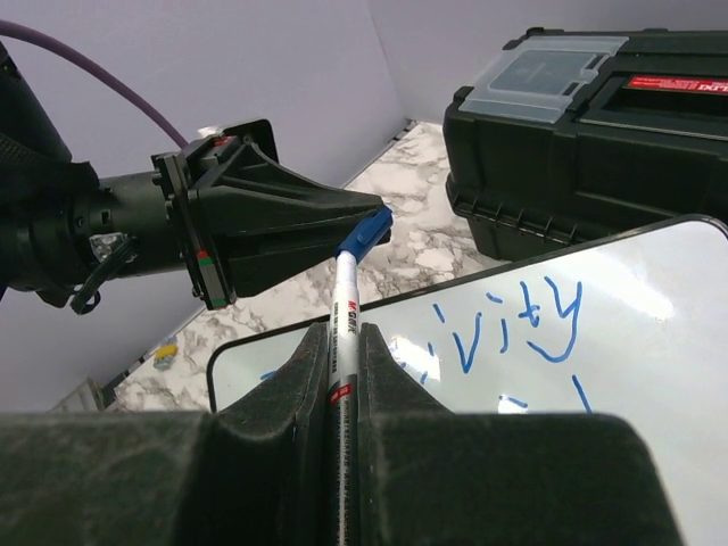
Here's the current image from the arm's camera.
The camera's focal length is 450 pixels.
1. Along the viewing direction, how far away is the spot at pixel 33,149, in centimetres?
20.0 centimetres
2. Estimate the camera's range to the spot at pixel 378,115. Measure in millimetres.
862 millimetres
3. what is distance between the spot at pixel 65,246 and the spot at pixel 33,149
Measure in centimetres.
4.8 centimetres
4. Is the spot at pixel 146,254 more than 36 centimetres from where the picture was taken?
no
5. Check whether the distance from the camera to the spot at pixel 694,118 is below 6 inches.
no
